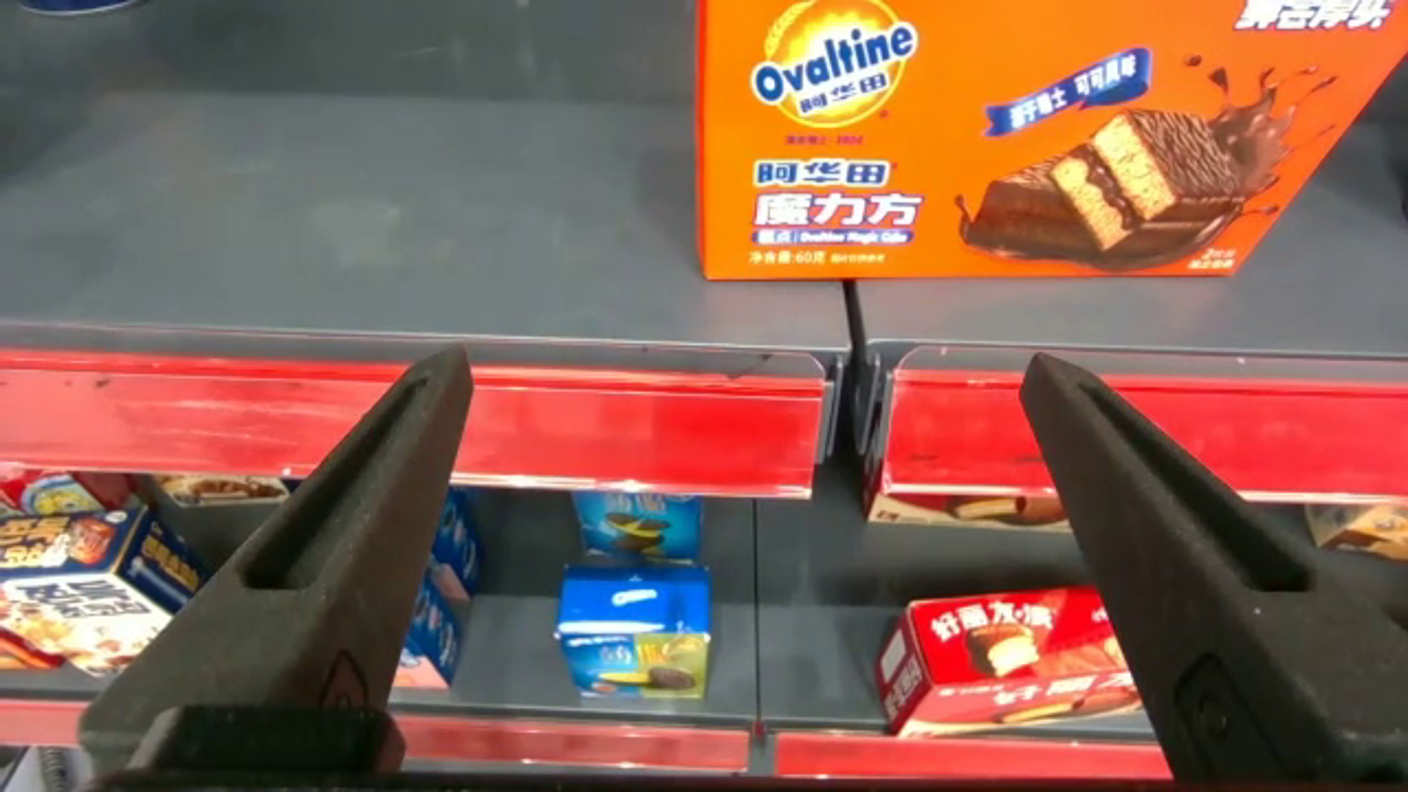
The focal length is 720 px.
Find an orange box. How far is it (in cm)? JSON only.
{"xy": [1037, 133], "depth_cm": 19.1}
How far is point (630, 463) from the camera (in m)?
0.225
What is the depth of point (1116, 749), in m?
0.521
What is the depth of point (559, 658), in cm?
56.3
